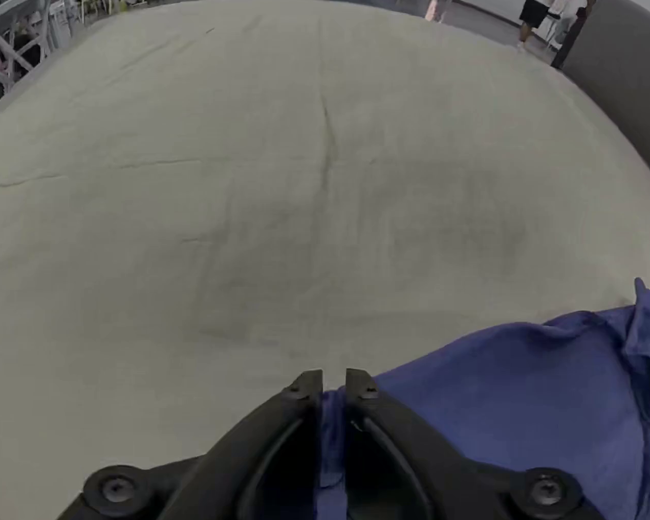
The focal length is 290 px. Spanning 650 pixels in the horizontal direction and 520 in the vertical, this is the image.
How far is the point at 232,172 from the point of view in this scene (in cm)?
27.0

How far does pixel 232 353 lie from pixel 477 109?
1.656 feet

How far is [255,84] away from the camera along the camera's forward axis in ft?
1.172

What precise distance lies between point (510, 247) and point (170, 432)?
13.50 inches

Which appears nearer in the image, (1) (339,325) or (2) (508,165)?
(1) (339,325)

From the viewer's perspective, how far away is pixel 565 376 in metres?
0.152

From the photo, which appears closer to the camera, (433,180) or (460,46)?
(433,180)

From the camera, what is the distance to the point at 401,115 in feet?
1.166

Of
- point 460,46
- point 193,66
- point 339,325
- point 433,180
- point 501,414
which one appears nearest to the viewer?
point 501,414

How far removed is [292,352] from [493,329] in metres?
0.168

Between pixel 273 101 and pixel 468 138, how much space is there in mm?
273

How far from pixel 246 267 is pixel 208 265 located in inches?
1.24

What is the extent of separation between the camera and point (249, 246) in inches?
9.19

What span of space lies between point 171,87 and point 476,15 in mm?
6858

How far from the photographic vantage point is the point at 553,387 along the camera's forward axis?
0.148m

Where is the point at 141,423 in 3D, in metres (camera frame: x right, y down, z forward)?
(-0.127, 0.115, 0.157)

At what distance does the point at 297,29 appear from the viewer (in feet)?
1.643

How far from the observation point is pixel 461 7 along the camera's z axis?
4.237 m

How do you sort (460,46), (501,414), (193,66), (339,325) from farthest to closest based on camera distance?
(460,46)
(193,66)
(339,325)
(501,414)

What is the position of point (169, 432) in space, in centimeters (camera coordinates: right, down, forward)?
(-10.5, 11.8, 15.8)

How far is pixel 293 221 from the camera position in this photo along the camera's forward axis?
25.0cm

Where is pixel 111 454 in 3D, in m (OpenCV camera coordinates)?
(-0.150, 0.140, 0.140)

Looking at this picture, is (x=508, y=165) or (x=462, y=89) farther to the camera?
(x=462, y=89)
